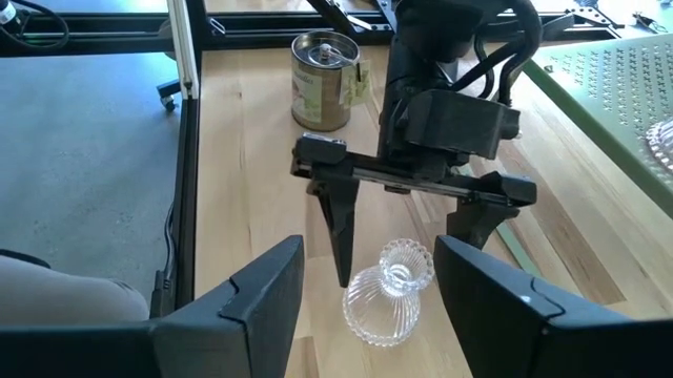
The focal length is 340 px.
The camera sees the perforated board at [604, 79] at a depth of eleven inches.
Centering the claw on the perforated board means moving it eight inches right and two inches up.
